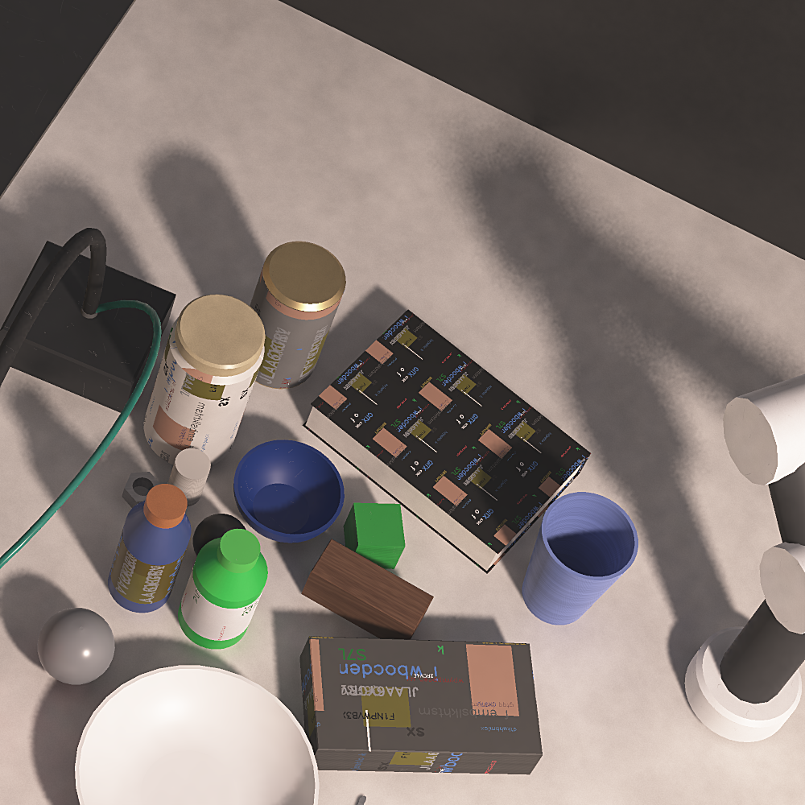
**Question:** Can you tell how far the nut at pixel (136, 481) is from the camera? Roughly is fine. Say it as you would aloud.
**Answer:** two hundred eleven centimetres

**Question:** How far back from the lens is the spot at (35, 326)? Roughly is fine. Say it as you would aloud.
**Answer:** two hundred twelve centimetres

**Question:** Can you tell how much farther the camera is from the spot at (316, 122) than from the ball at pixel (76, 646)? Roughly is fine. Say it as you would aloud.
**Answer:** thirty-eight centimetres

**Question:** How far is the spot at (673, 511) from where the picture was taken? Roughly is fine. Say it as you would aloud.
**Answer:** two hundred twenty-two centimetres

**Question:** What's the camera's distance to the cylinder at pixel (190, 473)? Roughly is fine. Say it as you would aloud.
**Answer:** two hundred eight centimetres

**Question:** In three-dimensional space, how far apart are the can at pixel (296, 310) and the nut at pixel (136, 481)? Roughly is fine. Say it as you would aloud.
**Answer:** eighteen centimetres

